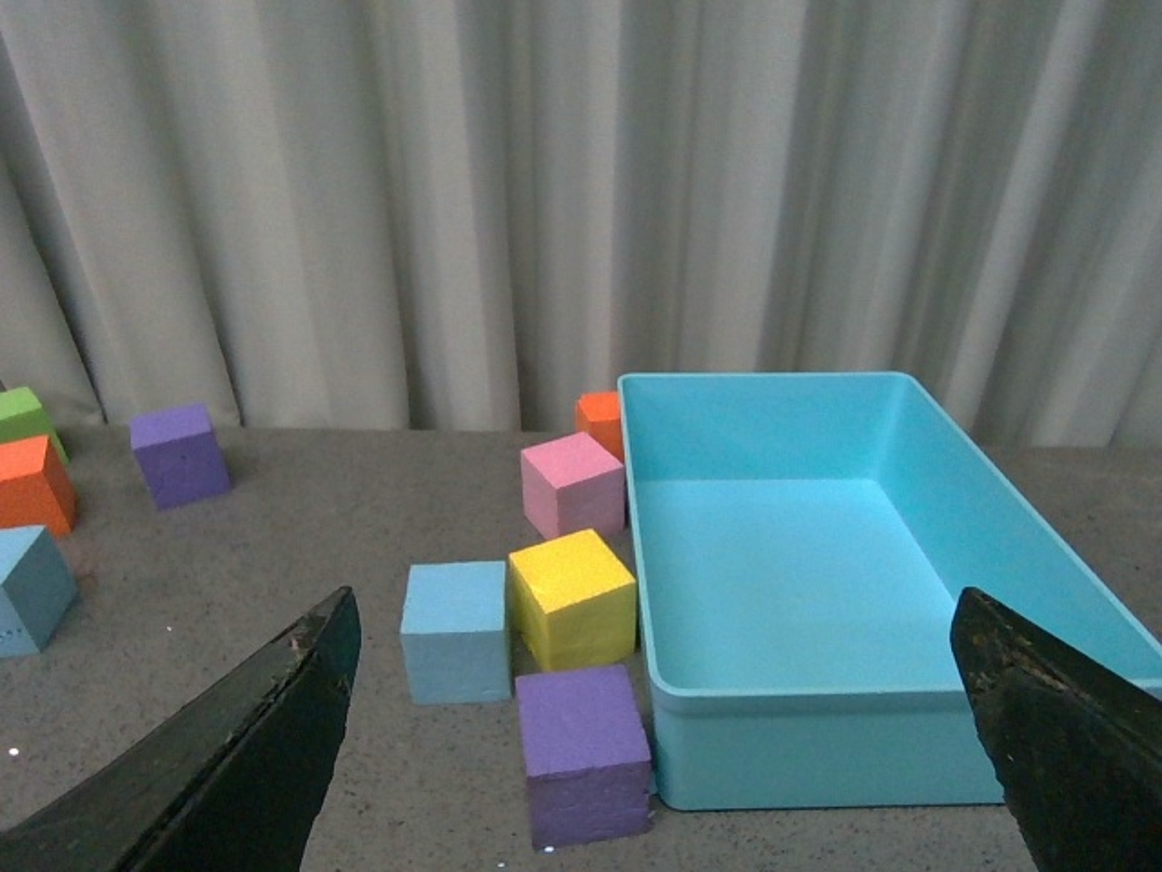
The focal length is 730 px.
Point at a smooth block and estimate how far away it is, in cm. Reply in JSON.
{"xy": [454, 627], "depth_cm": 40.7}
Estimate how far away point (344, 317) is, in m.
0.657
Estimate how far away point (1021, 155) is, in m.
0.587
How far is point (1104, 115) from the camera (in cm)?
59.4
